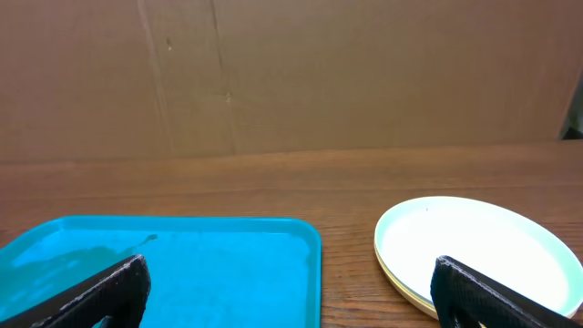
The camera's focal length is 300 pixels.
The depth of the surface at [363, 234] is 378 millimetres.
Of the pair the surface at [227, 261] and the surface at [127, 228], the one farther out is the surface at [127, 228].
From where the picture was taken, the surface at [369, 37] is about 540 millimetres away.
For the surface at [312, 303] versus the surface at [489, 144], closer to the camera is the surface at [312, 303].
